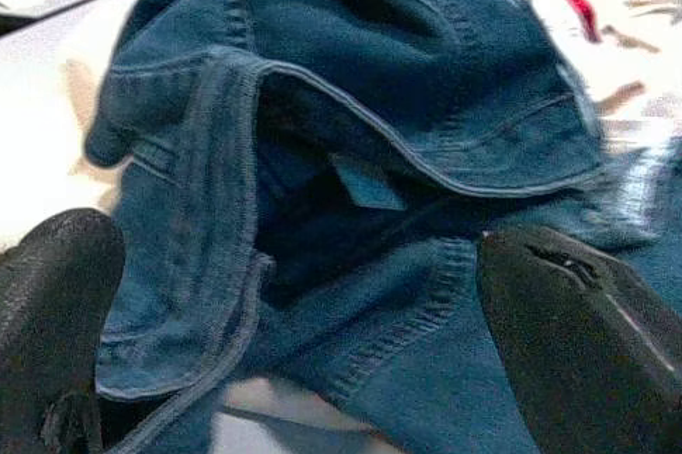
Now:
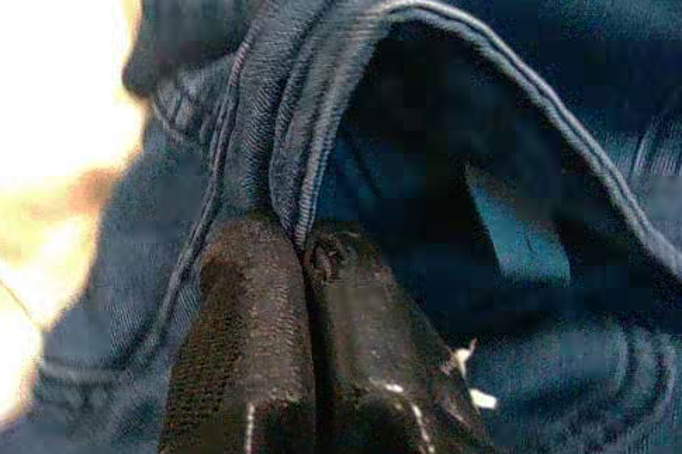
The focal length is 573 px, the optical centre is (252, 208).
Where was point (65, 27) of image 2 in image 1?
[14, 120]
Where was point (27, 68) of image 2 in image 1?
out of view
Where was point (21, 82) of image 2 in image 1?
out of view
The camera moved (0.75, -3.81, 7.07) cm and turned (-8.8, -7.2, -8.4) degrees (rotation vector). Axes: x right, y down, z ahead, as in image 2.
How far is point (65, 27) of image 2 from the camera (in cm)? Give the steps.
Match in image 1: (14, 120)
Lens distortion: small
With the camera's turn undone = (14, 120) rotated by (8.8, 7.2, 8.4) degrees = (108, 4)
Disparity in x = 108 − 65 = 43 px
Pixels from centre = 108 − 252 = -144 px
Depth = (focal length × move right − pixels from centre × move ahead) ÷ disparity = (573 × 0.75 − (-144) × 7.07) ÷ 43 = (429.75 − (-1018.08)) ÷ 43 = 1447.83 ÷ 43 = 33.7 cm
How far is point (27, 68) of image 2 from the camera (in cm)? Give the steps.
Match in image 1: out of view, so can't triangulate
Depth by eye ≈ 31.0 cm
